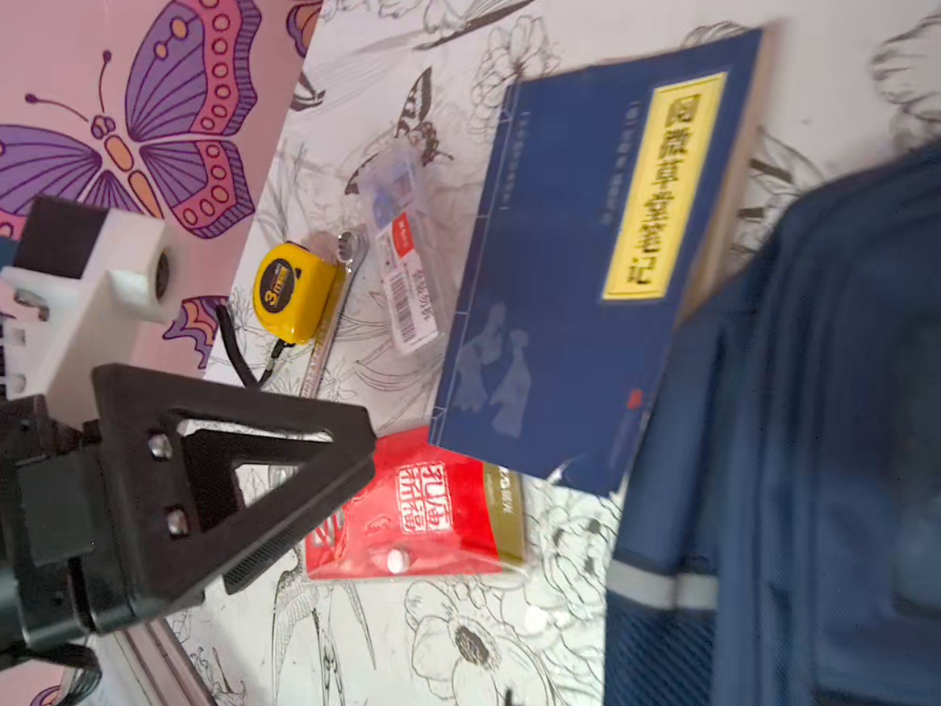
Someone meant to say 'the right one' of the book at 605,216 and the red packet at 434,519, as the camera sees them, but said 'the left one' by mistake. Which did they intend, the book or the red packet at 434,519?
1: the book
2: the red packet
1: the book
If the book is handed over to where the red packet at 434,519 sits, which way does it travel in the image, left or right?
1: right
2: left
2: left
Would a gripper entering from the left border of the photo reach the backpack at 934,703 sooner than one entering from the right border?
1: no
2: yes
1: no
